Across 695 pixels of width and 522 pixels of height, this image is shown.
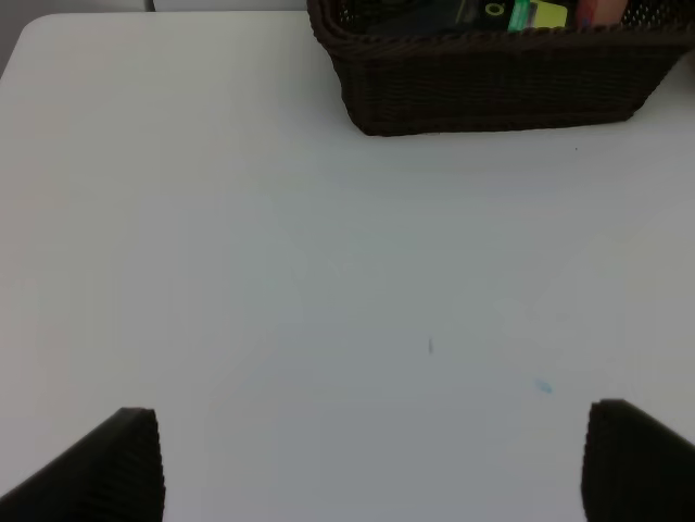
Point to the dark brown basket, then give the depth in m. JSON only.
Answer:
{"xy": [489, 82], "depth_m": 0.487}

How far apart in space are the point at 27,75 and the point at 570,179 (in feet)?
1.522

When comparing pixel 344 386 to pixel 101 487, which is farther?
pixel 344 386

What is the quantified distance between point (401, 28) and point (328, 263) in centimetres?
25.3

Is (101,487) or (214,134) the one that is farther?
(214,134)

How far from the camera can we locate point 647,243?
0.481 m

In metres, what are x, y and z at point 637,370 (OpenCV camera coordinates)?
(0.179, 0.066, 0.419)

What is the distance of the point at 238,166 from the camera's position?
51.6 centimetres

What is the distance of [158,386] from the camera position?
40.5cm

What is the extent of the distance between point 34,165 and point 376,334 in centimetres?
29.8

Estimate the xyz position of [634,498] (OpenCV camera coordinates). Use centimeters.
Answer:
(4.3, 3.6, 10.3)

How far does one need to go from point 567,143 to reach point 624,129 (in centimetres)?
5.3

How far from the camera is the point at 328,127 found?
54.6cm

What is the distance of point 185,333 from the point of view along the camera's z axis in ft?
1.402

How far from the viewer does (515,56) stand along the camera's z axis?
461 mm

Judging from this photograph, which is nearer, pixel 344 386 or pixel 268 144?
pixel 344 386

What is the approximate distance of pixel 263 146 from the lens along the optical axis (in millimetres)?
531

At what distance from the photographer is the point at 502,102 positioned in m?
0.510
